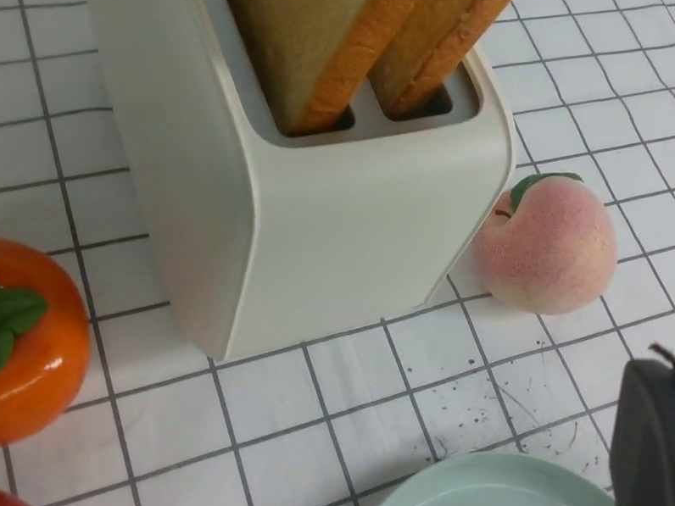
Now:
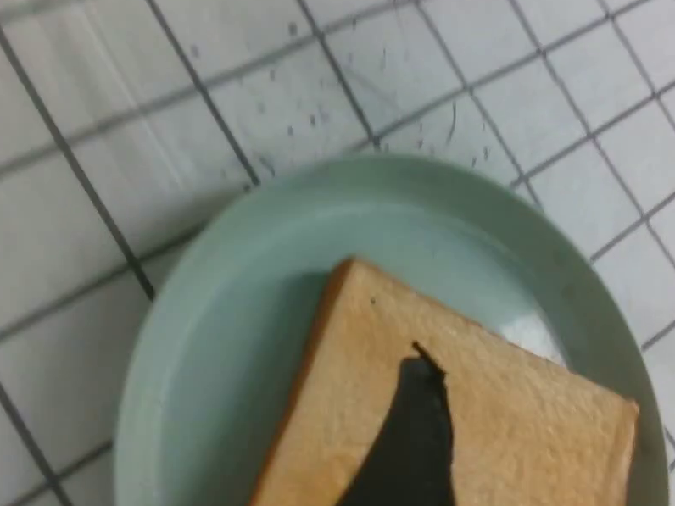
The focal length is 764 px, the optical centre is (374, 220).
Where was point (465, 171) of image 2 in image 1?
[574, 475]
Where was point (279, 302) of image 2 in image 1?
out of view
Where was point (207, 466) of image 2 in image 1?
out of view
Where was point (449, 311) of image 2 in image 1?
out of view
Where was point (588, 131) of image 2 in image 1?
out of view
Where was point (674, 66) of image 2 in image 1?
out of view
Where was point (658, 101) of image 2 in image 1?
out of view
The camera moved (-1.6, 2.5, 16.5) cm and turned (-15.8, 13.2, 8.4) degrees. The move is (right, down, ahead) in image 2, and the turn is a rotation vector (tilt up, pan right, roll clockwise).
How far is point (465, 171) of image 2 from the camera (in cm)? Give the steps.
Match in image 1: (574, 475)
Lens distortion: small
Corrected for the turn = (574, 475) rotated by (15.8, -13.2, -8.4) degrees = (406, 234)
Shift in y = 234 - 171 = 63 px
Pixels from centre = 234 - 220 = 14 px
Depth = (focal length * move down - pixels from centre * move ahead) / shift = (764 * 2.5 - 14 * 16.5) / 63 = (1910 - 231) / 63 = 1679 / 63 = 26.7 cm
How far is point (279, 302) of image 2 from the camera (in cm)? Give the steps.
Match in image 1: out of view, so can't triangulate
Estimated depth ~ 24.2 cm
